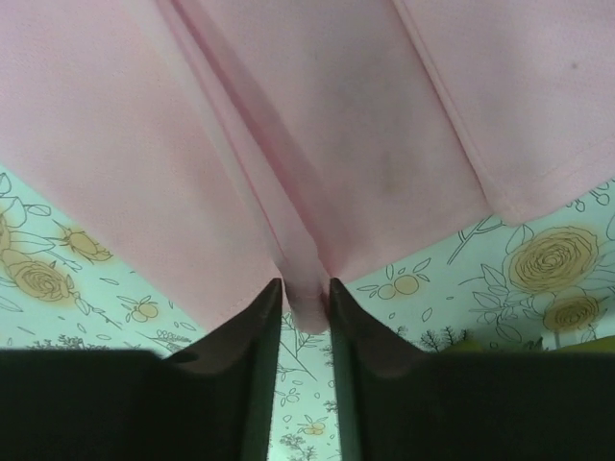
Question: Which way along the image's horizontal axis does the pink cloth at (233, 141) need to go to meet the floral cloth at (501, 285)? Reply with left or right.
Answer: right

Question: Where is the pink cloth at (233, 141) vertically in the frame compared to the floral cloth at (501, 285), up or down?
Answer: up

